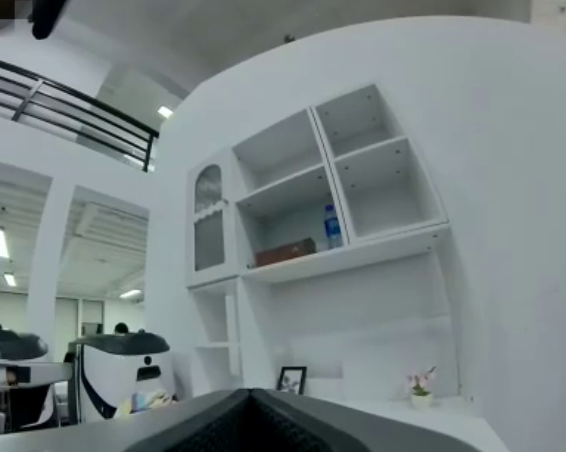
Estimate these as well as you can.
The point at x=242, y=146 vs the point at x=350, y=329, which is nearer the lens?
The point at x=350, y=329.
i need the depth for the point at x=103, y=411
Measure in cm. Round it. Say it as you would aloud.
Sixty-six centimetres.
From where this photo was taken, how far away is the point at x=249, y=371 (cm)? Round it. Say it as you would aloud.
Sixty-eight centimetres.
Say how far the point at x=195, y=299 is from the point at x=274, y=399. Measure in cm. Round it. Say it as you would aloud.
Ninety-five centimetres.
which one closer to camera, the point at x=195, y=299 or the point at x=274, y=399?
The point at x=274, y=399.
